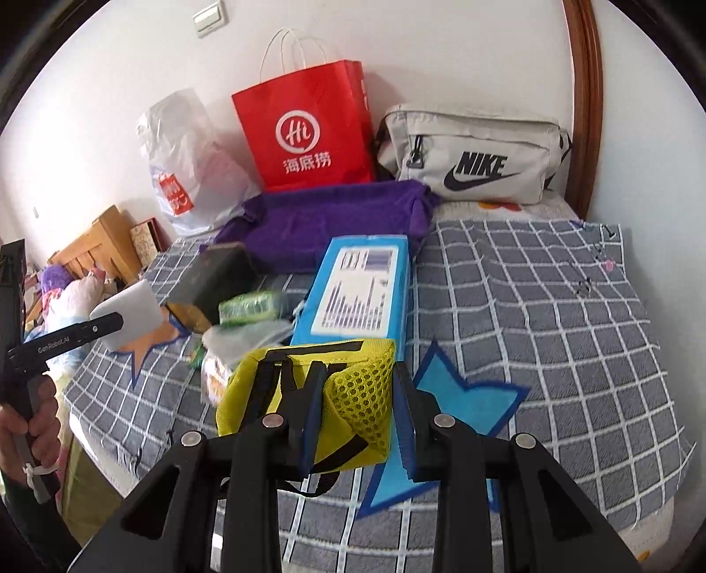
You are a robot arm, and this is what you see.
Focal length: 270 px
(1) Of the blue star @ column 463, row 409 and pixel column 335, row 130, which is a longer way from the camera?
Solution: Pixel column 335, row 130
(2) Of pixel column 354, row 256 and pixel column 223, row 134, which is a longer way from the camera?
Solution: Pixel column 223, row 134
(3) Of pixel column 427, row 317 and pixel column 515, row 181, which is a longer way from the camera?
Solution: Pixel column 515, row 181
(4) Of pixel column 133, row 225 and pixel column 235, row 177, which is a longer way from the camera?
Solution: Pixel column 133, row 225
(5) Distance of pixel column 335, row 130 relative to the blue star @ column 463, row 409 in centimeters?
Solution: 45.7cm
